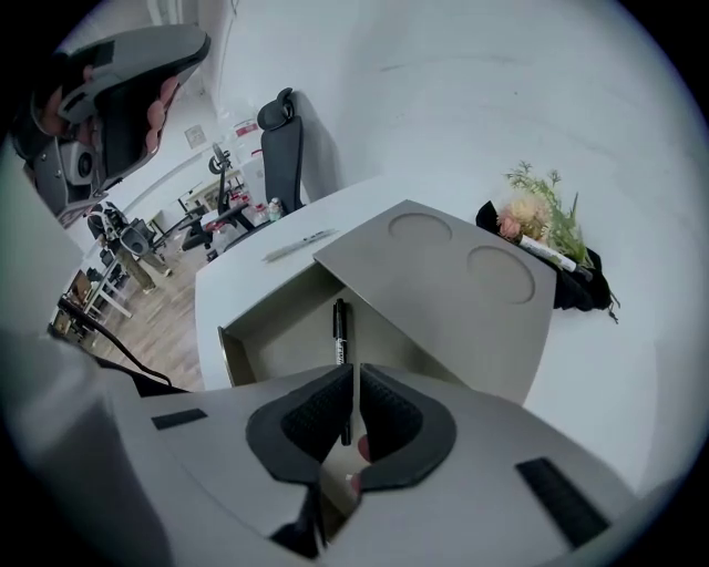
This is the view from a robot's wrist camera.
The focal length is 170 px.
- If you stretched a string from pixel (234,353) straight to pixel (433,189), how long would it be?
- Roughly 20.4 inches
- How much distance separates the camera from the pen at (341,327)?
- Roughly 6.8 inches
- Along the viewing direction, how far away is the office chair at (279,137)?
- Roughly 25.4 inches
